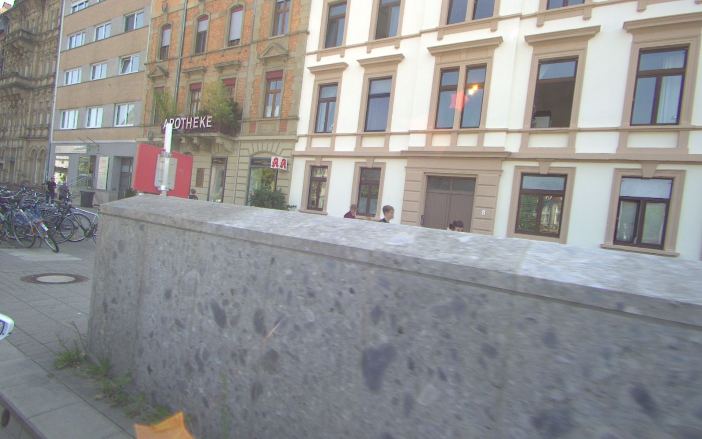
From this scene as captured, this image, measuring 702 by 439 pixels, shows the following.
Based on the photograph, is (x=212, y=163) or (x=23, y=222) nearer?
(x=23, y=222)

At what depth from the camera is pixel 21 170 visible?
32299 millimetres

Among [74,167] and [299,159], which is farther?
[74,167]

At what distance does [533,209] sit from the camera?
11588 millimetres

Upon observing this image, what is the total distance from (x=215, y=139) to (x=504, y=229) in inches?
572

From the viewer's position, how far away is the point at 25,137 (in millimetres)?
31874

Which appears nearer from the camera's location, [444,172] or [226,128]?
[444,172]

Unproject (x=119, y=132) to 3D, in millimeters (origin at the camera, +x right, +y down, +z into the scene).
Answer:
(-15748, -6301, 24409)

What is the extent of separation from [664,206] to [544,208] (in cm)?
293

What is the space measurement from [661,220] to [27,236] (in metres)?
15.8

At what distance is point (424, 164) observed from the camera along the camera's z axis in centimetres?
1309

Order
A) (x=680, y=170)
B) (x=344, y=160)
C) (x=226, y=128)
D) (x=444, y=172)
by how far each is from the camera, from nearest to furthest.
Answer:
(x=680, y=170) → (x=444, y=172) → (x=344, y=160) → (x=226, y=128)

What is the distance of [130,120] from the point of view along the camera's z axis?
80.5 feet

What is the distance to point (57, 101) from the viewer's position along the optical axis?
97.2 ft

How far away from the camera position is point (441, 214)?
13.0 metres

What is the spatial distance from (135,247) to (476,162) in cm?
1140

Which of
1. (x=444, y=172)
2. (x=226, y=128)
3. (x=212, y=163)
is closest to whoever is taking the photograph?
(x=444, y=172)

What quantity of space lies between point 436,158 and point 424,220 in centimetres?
222

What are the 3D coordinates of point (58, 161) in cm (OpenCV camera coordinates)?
(-2386, -528, 2931)

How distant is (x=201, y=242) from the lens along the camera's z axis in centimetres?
223

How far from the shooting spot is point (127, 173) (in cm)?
2476

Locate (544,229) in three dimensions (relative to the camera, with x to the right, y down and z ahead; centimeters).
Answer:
(607, 1, 1137)

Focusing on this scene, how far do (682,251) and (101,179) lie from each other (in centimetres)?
3103
